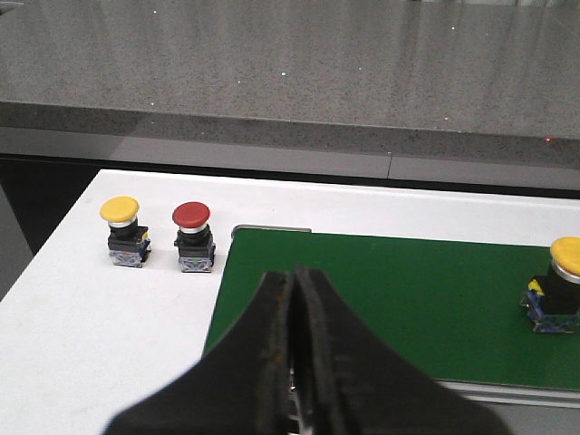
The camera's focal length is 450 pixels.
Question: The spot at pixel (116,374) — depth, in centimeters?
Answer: roughly 40.0 cm

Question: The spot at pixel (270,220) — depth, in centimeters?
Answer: roughly 57.0 cm

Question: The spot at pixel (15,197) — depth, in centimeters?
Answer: roughly 72.0 cm

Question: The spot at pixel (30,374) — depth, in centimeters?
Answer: roughly 39.7 cm

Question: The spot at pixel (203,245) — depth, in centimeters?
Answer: roughly 47.7 cm

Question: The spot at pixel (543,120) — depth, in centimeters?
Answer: roughly 59.3 cm

